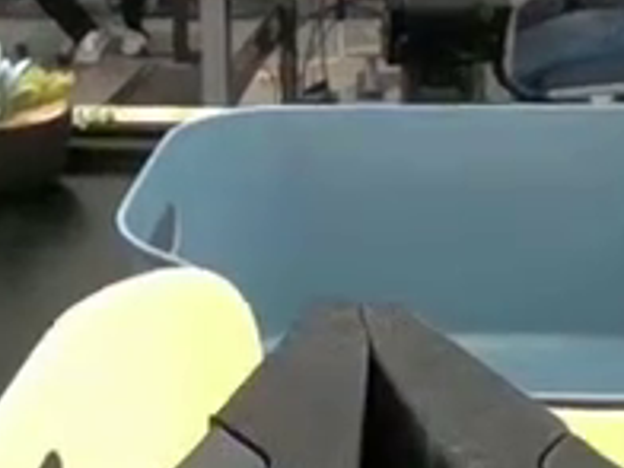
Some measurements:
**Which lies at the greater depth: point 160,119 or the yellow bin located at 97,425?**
Point 160,119, it's more distant.

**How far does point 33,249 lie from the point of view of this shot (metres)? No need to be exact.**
I'd say 0.69 m.

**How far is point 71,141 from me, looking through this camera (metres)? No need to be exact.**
I'd say 0.84 m.

